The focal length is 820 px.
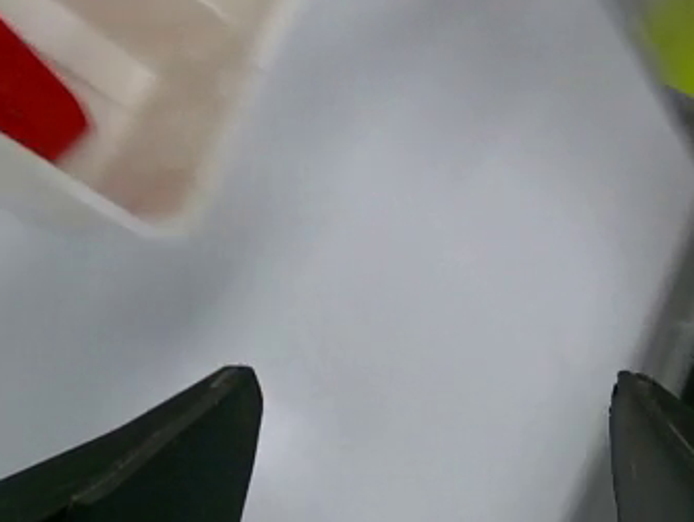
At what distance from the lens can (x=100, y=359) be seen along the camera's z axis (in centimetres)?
32.4

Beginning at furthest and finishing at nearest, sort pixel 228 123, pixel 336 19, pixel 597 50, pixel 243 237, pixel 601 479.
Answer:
pixel 597 50
pixel 601 479
pixel 336 19
pixel 243 237
pixel 228 123

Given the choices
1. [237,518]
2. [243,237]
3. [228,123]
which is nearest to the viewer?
[237,518]

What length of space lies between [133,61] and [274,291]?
0.366ft

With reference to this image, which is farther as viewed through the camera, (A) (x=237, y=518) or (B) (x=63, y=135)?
(B) (x=63, y=135)

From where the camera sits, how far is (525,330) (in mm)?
471

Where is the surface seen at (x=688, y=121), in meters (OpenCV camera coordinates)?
(0.274, -0.112, 0.627)

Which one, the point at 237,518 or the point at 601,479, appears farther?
the point at 601,479

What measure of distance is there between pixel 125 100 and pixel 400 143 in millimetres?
144

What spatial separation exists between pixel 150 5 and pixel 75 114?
4.9cm

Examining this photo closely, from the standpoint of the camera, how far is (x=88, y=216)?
1.023 feet

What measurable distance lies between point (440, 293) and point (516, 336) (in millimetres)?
65

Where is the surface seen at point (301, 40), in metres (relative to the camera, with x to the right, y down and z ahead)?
(-0.020, -0.104, 0.396)

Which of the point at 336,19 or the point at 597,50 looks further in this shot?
the point at 597,50

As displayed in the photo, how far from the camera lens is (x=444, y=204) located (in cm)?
44.2

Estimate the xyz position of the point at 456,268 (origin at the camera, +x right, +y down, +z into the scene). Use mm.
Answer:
(61, 4, 443)

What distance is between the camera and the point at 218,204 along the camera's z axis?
0.361 metres

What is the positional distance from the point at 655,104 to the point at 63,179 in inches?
18.67

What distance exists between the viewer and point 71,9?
0.329 metres

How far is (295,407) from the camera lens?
372 millimetres

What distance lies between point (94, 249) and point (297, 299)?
9.3 cm

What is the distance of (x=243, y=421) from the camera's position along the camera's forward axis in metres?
0.143

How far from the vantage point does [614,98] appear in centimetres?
55.2
